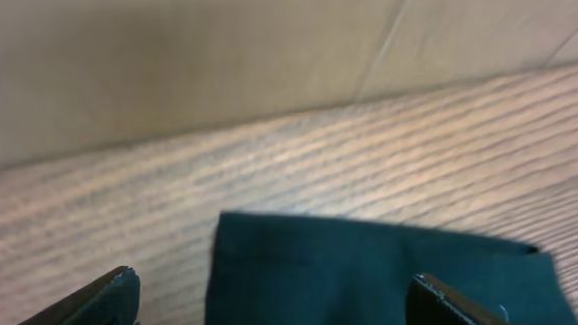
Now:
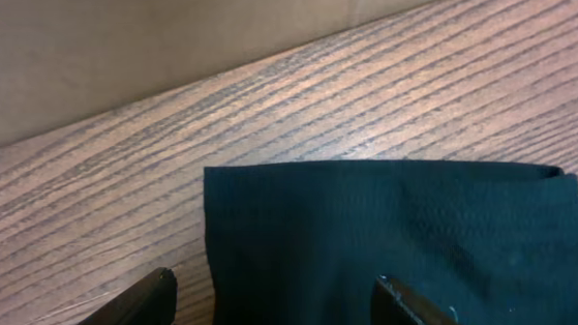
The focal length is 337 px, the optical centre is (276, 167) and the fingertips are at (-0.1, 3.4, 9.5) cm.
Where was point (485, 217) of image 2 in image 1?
[476, 283]
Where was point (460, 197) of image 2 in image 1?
[454, 263]
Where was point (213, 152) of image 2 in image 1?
[222, 198]
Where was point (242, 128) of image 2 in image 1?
[252, 179]
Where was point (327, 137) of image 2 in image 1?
[331, 196]
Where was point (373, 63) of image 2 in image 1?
[374, 136]
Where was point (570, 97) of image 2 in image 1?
[541, 185]
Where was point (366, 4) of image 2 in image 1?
[371, 85]
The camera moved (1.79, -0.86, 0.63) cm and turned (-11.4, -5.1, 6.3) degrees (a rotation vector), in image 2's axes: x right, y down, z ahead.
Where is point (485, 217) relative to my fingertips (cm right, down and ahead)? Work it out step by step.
In image 1: (476, 283)
Lens distortion: small
With the camera's turn undone = (476, 283) rotated by (11.4, 5.1, -6.3) degrees = (518, 192)
Parallax in x = 518 − 485 = 33 px
Pixels from centre = 518 − 276 = 242 px
Depth = (focal length × move right − pixels from centre × move ahead) / parallax = (337 × 1.79 − 242 × 0.63) / 33 = (603.23 − 152.46) / 33 = 450.77 / 33 = 13.7 cm
Right of the camera = (x − centre x) × depth / focal length = (485 − 276) × 13.7 / 337 = 8.5 cm
Down from the camera = (y − centre y) × depth / focal length = (217 − 167) × 13.7 / 337 = 2.0 cm
From the fingertips = (right, down, depth) − fingertips = (8.5, 2.0, 13.7) − (-0.1, 3.4, 9.5) = (8.6, -1.4, 4.2) cm
Would closing now pinch that exact spot? no
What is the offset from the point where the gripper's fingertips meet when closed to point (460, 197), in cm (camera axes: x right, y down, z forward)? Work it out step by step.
In image 1: (454, 263)
Lens distortion: small
With the camera's turn undone = (454, 263) rotated by (11.4, 5.1, -6.3) degrees = (494, 175)
Parallax in x = 494 − 460 = 34 px
Pixels from centre = 494 − 276 = 218 px
Depth = (focal length × move right − pixels from centre × move ahead) / parallax = (337 × 1.79 − 218 × 0.63) / 34 = (603.23 − 137.34) / 34 = 465.89 / 34 = 13.7 cm
Right of the camera = (x − centre x) × depth / focal length = (460 − 276) × 13.7 / 337 = 7.5 cm
Down from the camera = (y − centre y) × depth / focal length = (197 − 167) × 13.7 / 337 = 1.2 cm
From the fingertips = (right, down, depth) − fingertips = (7.5, 1.2, 13.7) − (-0.1, 3.4, 9.5) = (7.6, -2.2, 4.2) cm
Would closing now pinch that exact spot? no
